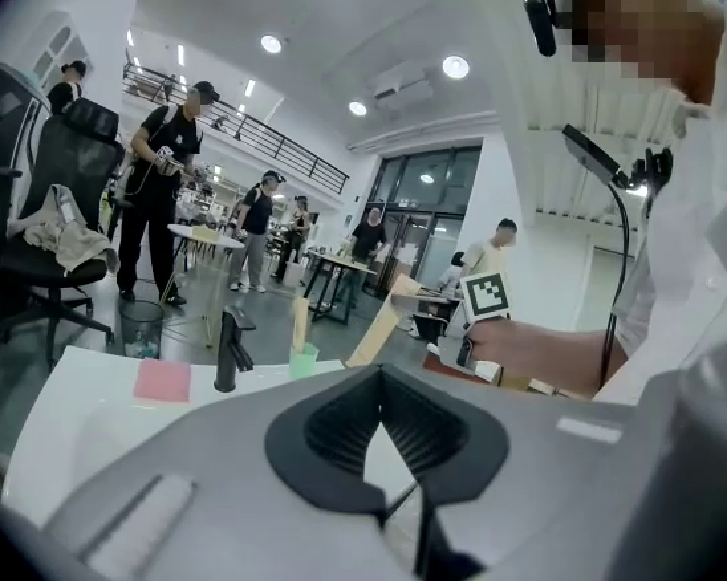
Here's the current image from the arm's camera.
The point at [487, 134] — depth? In metres, please. Tell me briefly.

About 3.21 m.

How much distance lies between the point at [413, 264] and the point at [406, 137], point to point? In metres, please. Answer in a sentence.

It's about 3.91 m.

What's the distance from my viewpoint to the point at [406, 137]? In metres, please. Answer in a sentence.

The depth is 4.84 m.

